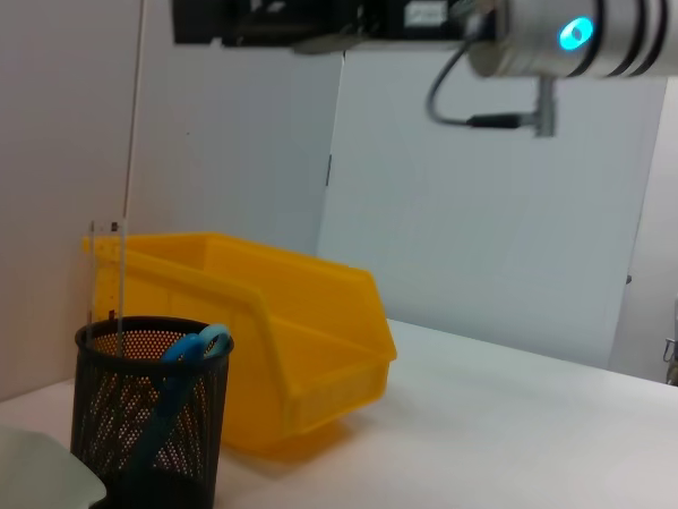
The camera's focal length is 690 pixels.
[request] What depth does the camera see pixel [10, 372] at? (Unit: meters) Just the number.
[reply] 0.519
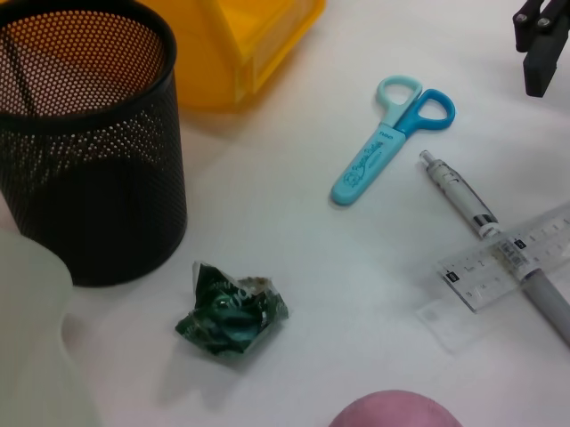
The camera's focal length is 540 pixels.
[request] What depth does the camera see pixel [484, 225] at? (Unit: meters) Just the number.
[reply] 0.291
